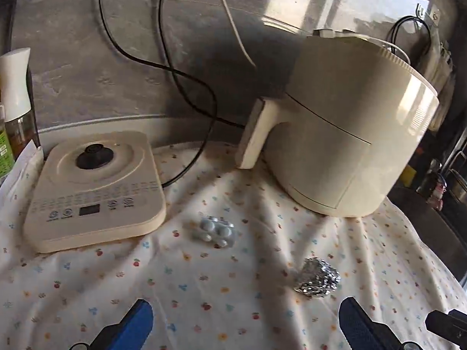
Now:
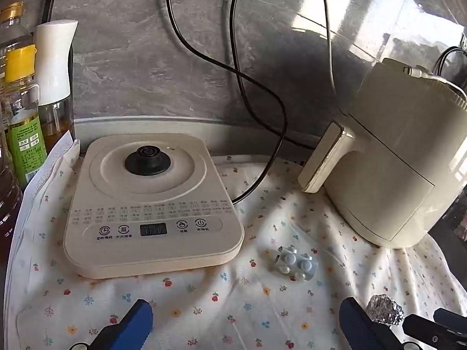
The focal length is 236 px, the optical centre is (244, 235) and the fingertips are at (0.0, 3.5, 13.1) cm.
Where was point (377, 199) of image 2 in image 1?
[313, 167]
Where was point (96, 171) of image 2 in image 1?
[53, 170]
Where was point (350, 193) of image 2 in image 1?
[287, 165]
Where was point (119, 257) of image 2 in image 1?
[62, 233]
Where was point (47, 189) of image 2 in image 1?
[16, 189]
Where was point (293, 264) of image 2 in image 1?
[212, 231]
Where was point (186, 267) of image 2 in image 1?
[114, 238]
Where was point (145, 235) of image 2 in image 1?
[83, 214]
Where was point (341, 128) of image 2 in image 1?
[263, 102]
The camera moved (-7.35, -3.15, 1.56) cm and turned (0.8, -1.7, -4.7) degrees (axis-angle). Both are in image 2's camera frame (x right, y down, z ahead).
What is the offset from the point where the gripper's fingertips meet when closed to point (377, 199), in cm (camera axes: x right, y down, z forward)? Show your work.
In image 1: (313, 167)
Lens distortion: too large to triangulate
Depth by eye ≈ 27.5 cm
Right of the camera ≈ 17.7 cm
Down from the camera ≈ -4.7 cm
Offset = (right, down, depth) - fingertips = (17.7, -4.7, 27.5) - (0.0, 3.5, 13.1) = (17.7, -8.2, 14.4) cm
Between the fingers? no
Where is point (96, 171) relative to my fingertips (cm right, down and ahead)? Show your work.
In image 1: (53, 170)
Lens distortion: too large to triangulate
Depth by eye ≈ 22.5 cm
Right of the camera ≈ -16.9 cm
Down from the camera ≈ -7.3 cm
Offset = (right, down, depth) - fingertips = (-16.9, -7.3, 22.5) - (0.0, 3.5, 13.1) = (-16.9, -10.8, 9.4) cm
Between the fingers? no
